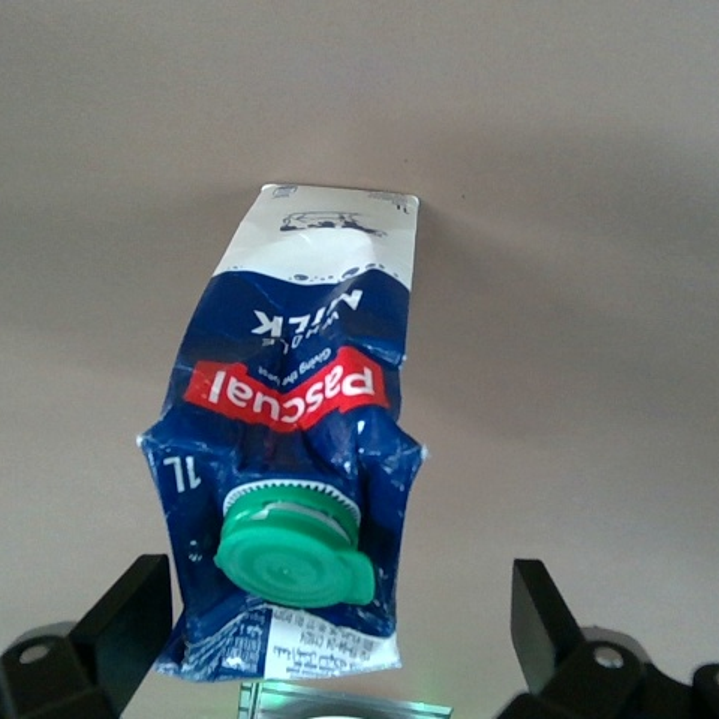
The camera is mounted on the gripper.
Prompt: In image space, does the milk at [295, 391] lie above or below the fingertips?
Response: above

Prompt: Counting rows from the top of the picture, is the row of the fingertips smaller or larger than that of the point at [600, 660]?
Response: smaller

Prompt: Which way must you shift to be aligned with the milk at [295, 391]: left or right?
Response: left

